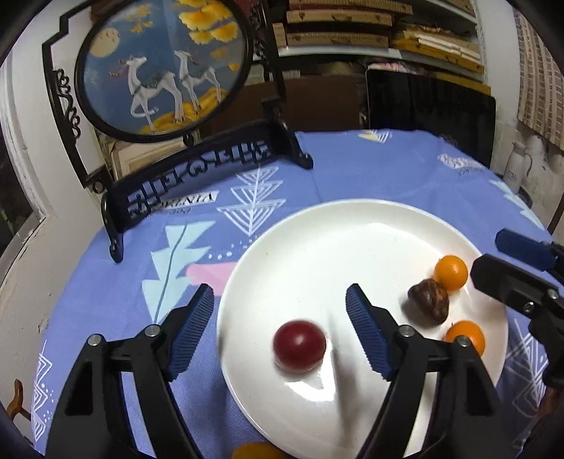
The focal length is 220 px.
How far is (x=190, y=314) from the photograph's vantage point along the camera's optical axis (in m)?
0.09

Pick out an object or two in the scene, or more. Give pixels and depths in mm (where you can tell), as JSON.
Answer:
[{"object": "white jug", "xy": [516, 168]}, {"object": "dark screen", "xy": [430, 108], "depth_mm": 811}, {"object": "brown wrinkled fruit", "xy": [428, 299], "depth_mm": 140}, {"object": "dark red round fruit", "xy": [299, 345], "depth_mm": 124}, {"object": "white plate", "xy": [317, 247], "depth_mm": 226}, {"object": "stand", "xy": [165, 66], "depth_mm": 232}]

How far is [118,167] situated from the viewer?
3.361ft

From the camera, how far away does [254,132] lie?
1.256 feet

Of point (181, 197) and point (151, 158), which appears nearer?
point (181, 197)

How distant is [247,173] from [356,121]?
2.799 ft

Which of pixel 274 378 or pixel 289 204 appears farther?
pixel 289 204

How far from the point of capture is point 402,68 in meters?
0.79

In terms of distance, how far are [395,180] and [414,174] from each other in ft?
0.16

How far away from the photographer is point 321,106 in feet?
3.10

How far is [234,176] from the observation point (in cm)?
41.3

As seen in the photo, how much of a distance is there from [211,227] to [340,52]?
3.532 feet

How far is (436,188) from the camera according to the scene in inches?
11.42

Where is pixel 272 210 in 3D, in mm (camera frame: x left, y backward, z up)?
(14, -307, 27)

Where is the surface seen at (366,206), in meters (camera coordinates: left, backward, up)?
(-0.096, -0.236, 0.027)

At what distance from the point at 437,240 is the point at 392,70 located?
3.372 feet

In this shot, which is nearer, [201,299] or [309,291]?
[201,299]

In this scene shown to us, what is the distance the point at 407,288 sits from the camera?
0.18 metres
